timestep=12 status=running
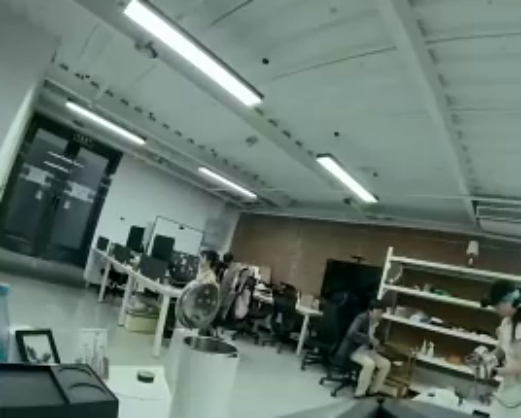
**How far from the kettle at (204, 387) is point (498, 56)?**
About 228 centimeters, straight-line.

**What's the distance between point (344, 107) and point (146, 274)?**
The distance is about 287 centimeters.

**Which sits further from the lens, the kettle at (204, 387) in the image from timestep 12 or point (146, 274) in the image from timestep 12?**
Point (146, 274) in the image from timestep 12 is farther.

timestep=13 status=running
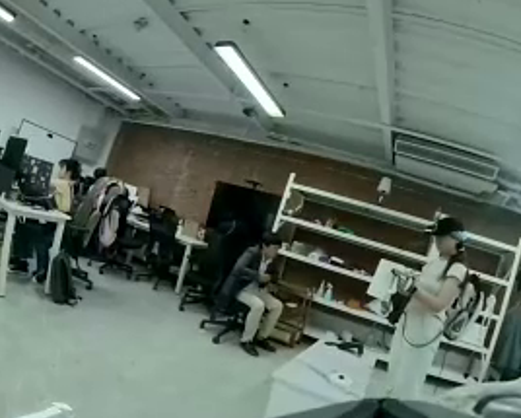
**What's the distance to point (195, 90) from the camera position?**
456 centimeters.

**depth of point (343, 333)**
Its depth is about 337 centimeters.

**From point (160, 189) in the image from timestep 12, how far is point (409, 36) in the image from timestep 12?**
Around 492 centimeters.

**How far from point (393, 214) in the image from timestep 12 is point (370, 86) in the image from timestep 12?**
That's roughly 265 centimeters.

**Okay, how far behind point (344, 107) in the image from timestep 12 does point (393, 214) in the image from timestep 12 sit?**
Point (393, 214) in the image from timestep 12 sits 163 centimeters further back.

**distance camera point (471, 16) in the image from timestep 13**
Point (471, 16) in the image from timestep 13 sits about 144 centimeters away.

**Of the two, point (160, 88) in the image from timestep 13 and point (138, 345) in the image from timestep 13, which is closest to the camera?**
I'd say point (138, 345) in the image from timestep 13.

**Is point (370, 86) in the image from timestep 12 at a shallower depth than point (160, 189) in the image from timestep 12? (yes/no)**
yes

